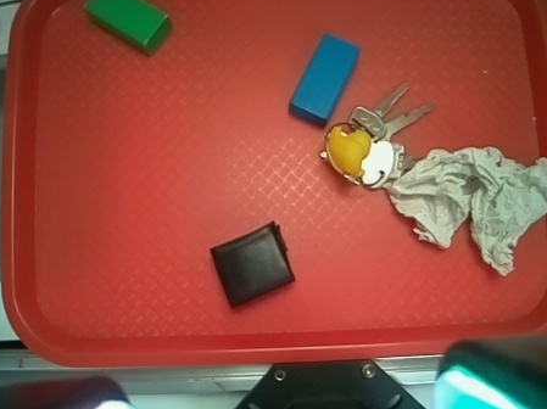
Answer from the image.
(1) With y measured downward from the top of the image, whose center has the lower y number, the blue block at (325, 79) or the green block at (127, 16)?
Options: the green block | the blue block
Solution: the green block
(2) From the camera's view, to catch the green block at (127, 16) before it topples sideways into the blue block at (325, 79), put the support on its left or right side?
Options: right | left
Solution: right
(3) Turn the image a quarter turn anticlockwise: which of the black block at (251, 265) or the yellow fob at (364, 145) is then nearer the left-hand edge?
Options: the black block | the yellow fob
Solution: the yellow fob
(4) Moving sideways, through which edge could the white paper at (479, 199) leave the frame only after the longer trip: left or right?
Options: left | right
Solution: left
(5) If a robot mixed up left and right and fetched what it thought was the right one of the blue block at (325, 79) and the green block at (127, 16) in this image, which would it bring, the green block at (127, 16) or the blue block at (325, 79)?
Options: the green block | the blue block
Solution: the green block
